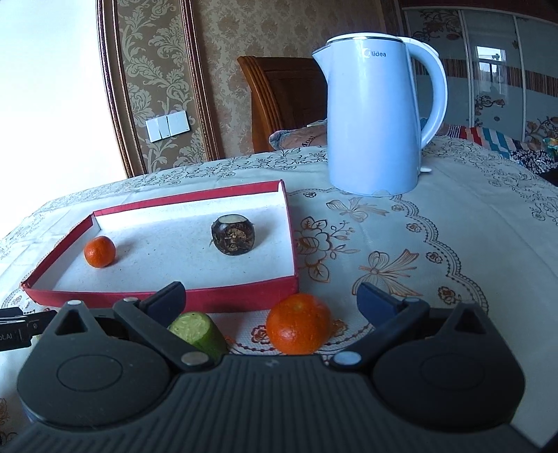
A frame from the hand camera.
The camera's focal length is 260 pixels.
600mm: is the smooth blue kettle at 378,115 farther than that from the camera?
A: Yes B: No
B
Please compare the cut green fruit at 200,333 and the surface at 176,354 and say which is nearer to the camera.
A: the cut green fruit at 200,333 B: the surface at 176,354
B
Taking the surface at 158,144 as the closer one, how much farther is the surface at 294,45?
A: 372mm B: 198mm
A
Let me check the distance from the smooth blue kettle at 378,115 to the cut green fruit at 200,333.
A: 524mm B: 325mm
B
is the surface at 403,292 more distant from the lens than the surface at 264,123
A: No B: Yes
A
